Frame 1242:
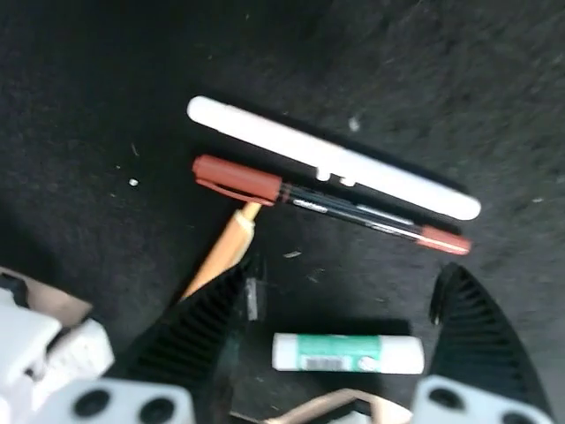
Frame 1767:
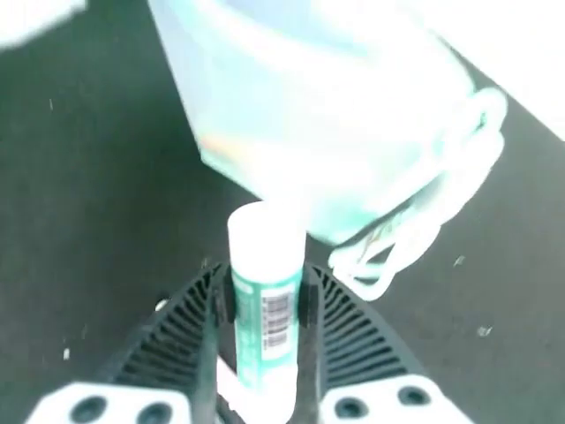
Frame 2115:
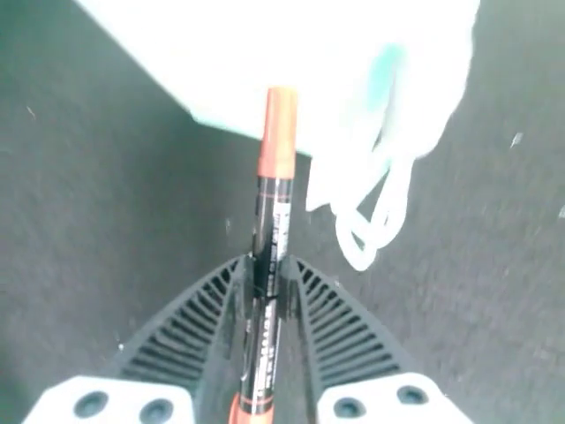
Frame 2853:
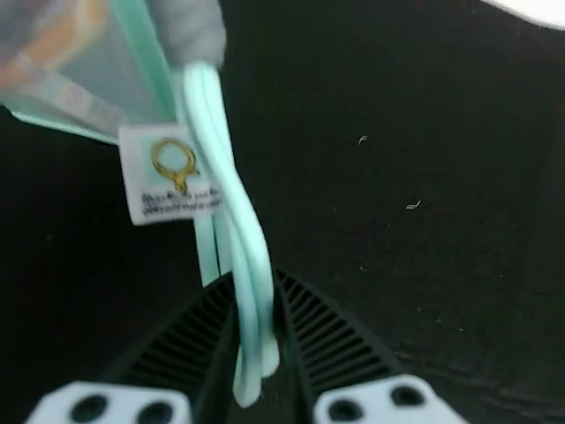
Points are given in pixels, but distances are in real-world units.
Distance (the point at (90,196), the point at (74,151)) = 0.031 meters
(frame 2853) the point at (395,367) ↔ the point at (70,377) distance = 0.191 meters
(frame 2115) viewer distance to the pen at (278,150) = 0.140 meters
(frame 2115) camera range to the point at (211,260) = 0.265 meters
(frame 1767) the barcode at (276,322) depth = 0.127 meters
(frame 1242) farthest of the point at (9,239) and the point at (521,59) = the point at (9,239)
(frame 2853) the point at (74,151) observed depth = 0.245 meters
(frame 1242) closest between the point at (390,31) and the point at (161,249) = the point at (390,31)
